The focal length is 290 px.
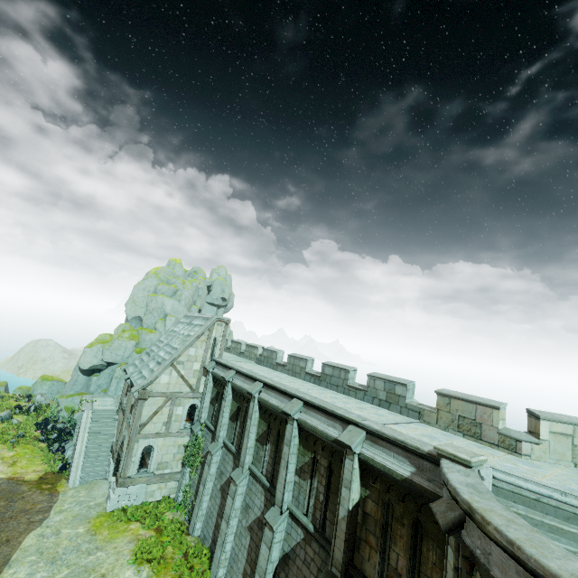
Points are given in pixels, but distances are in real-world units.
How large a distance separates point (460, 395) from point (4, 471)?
30.4 meters

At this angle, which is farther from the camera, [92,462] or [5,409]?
[5,409]

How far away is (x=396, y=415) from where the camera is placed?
12711 millimetres

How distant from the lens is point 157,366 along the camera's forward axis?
862 inches

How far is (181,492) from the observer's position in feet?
66.9

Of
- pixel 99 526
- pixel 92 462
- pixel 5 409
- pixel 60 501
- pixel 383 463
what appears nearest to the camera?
pixel 383 463

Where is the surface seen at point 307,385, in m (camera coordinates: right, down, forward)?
(1.11, 5.78, 17.36)

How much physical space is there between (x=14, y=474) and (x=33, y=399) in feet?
45.3

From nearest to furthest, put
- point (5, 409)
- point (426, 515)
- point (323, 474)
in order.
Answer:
1. point (426, 515)
2. point (323, 474)
3. point (5, 409)

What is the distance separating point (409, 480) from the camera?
8406 mm

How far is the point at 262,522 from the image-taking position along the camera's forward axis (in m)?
13.5

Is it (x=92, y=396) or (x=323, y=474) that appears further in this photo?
(x=92, y=396)

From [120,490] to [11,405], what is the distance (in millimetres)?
21324

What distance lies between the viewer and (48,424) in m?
28.7

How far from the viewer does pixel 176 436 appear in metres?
21.2

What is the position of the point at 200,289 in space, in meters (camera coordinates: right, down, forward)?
(-14.06, 0.07, 45.69)

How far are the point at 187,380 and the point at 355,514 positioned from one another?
51.2 feet

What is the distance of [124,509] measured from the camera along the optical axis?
18.8 m

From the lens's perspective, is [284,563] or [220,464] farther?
[220,464]

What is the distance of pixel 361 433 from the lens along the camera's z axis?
10.1 m

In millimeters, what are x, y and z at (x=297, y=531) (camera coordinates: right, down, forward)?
(349, 9866, 11758)

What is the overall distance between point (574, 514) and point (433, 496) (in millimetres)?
2931

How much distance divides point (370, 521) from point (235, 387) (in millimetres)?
11253
